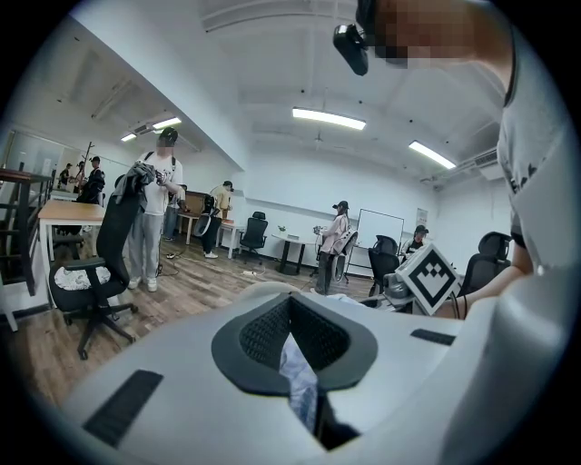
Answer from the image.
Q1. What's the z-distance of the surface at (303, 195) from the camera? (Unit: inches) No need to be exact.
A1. About 122 inches from the camera.

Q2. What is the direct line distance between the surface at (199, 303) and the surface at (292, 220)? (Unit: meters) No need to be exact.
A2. Around 2.48 meters.

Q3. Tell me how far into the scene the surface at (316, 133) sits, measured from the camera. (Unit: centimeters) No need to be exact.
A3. The depth is 261 centimeters.

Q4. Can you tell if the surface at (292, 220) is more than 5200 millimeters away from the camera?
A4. no

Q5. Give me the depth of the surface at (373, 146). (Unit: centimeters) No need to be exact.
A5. The camera is 250 centimeters from the surface at (373, 146).

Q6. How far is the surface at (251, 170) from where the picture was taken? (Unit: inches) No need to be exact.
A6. Roughly 124 inches.

